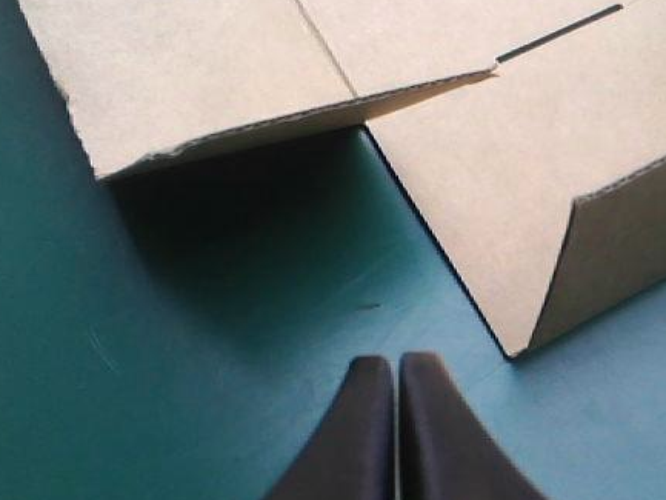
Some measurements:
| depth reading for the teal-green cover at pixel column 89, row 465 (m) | 0.241 |
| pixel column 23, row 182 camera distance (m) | 0.283 |
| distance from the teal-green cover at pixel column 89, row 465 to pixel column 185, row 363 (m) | 0.040 |
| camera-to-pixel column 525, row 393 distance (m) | 0.241 |
